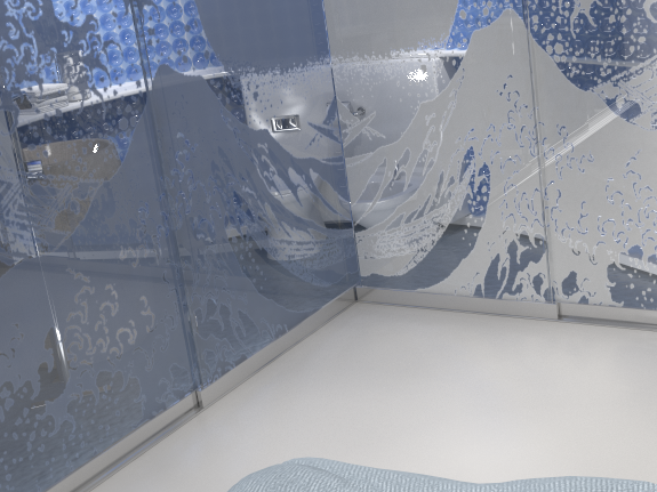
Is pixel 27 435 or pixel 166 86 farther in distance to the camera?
pixel 166 86

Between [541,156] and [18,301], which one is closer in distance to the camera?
[18,301]

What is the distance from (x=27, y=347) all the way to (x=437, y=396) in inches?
53.3

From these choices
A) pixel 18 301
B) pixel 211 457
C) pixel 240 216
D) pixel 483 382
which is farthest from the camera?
pixel 240 216

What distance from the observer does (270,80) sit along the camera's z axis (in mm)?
3866

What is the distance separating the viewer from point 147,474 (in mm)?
3262

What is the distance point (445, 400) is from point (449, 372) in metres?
0.21

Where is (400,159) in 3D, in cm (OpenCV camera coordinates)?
(29, -35, 410)

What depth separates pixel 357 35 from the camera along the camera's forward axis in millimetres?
4024

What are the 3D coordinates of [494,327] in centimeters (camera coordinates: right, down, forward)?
(65, 32, 399)

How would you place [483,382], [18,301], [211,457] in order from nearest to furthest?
[18,301] < [211,457] < [483,382]

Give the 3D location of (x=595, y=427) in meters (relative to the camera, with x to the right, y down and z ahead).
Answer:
(0.83, 0.56, 3.13)

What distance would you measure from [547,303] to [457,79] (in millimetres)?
941

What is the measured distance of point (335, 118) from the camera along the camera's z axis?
425cm

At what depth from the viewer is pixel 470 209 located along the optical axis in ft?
13.1

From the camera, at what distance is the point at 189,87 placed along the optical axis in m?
3.49

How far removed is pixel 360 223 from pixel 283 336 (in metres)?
0.62

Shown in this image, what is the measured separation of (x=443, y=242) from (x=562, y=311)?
21.6 inches

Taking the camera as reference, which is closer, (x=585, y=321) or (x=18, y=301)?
(x=18, y=301)

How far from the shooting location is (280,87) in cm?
392

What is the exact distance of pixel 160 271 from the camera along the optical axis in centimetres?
346

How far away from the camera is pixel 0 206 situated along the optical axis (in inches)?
114

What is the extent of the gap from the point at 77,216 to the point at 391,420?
47.6 inches
